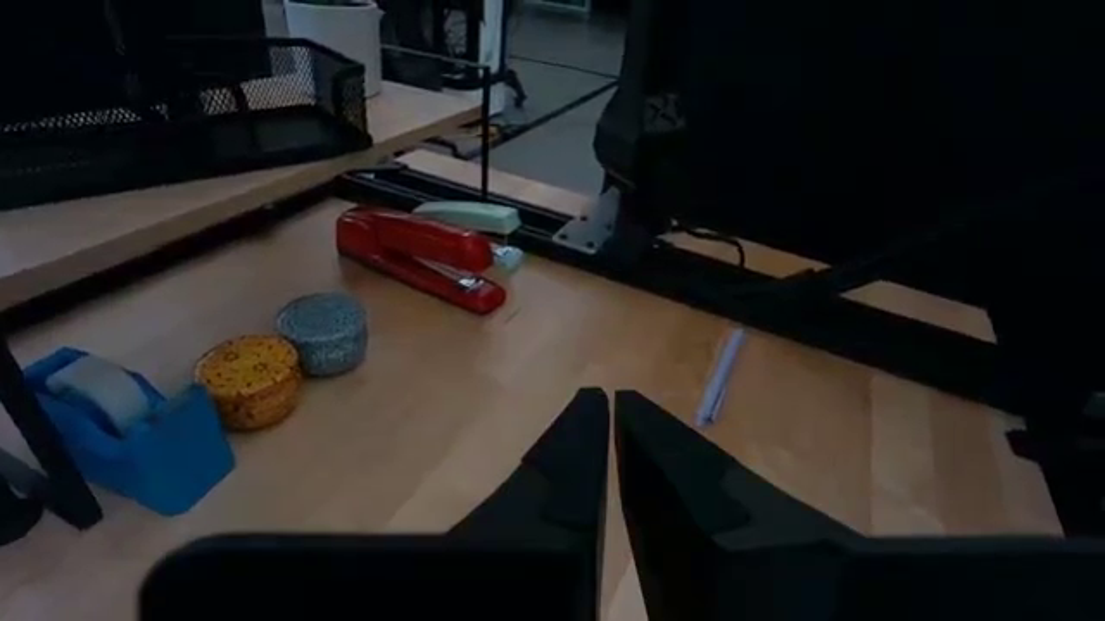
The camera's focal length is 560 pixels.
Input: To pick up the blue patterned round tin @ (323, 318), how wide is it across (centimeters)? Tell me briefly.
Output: Measured across, the blue patterned round tin @ (323, 318) comes to 5.7 centimeters.
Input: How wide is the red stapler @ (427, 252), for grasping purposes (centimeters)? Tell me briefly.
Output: To fit around the red stapler @ (427, 252), the fingers should spread 6.3 centimeters.
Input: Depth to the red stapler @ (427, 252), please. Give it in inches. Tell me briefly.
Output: Seen from the camera, the red stapler @ (427, 252) lies at a depth of 20.0 inches.
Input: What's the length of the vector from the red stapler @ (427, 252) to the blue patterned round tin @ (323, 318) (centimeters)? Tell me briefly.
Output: distance from the red stapler @ (427, 252) to the blue patterned round tin @ (323, 318) is roughly 12.9 centimeters
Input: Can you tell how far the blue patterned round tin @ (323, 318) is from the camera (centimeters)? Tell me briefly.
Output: Measured from the camera, the blue patterned round tin @ (323, 318) is 40.7 centimeters away.
